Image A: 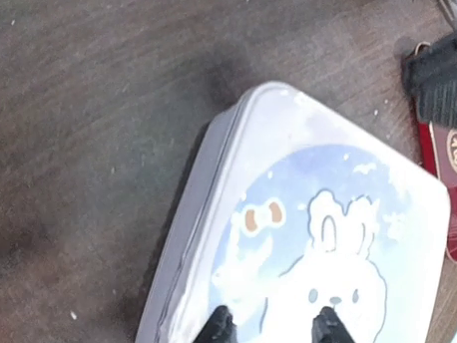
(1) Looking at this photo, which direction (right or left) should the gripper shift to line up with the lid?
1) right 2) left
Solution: 1
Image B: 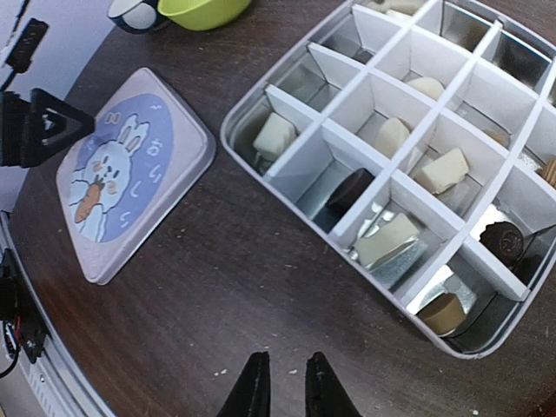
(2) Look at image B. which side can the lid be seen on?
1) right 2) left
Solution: 2
